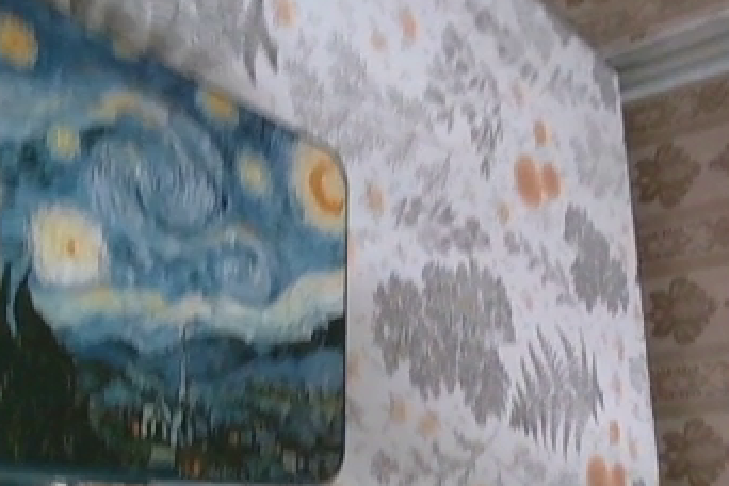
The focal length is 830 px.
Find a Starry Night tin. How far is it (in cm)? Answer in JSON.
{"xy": [58, 261], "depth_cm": 21.7}
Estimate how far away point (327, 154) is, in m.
0.315
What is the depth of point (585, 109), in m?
0.746
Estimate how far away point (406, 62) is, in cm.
51.0
